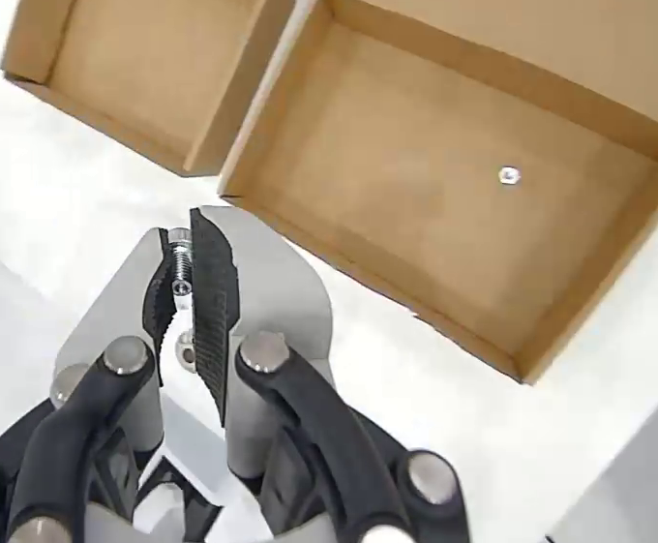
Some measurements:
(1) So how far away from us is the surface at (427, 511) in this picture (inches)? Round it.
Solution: Approximately 3 in.
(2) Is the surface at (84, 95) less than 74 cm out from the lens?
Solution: yes
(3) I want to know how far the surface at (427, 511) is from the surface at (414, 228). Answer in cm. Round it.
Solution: Straight line: 41 cm.
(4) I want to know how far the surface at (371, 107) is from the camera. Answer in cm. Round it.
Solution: Maybe 47 cm.
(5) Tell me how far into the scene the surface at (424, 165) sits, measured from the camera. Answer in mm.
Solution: The surface at (424, 165) sits about 465 mm away.
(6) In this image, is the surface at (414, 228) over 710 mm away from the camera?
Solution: no
